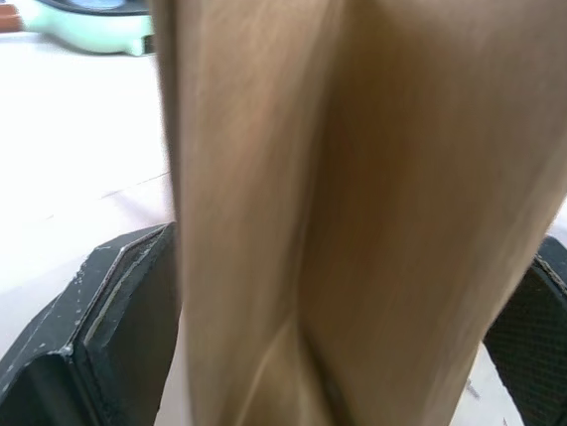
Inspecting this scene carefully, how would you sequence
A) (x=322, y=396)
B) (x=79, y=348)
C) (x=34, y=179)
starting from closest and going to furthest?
(x=79, y=348) < (x=322, y=396) < (x=34, y=179)

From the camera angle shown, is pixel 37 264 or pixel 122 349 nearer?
pixel 122 349

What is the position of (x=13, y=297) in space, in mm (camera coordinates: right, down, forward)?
(-113, 36, 162)

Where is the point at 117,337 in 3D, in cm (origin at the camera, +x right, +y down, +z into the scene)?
(-2.6, 1.9, 6.0)

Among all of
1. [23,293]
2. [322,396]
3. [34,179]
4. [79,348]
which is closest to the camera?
[79,348]

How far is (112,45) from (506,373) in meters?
0.45

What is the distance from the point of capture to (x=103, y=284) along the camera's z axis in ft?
0.21

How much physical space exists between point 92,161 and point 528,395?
25.4 cm

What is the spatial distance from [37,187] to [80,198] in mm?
28

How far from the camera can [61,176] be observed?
0.763 ft

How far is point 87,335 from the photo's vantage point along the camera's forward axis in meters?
0.06

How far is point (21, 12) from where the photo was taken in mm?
396

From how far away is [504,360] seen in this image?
79 millimetres

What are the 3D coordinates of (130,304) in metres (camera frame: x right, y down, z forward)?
(-0.025, 0.015, 0.065)

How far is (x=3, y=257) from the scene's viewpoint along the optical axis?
0.581ft

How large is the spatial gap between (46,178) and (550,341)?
0.25 m

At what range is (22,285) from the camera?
16.7 cm

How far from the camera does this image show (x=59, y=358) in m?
0.06

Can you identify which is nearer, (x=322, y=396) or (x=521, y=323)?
(x=521, y=323)

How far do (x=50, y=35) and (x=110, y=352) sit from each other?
0.50 metres

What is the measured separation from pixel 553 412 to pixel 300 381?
51 millimetres

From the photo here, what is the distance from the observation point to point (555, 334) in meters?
0.07
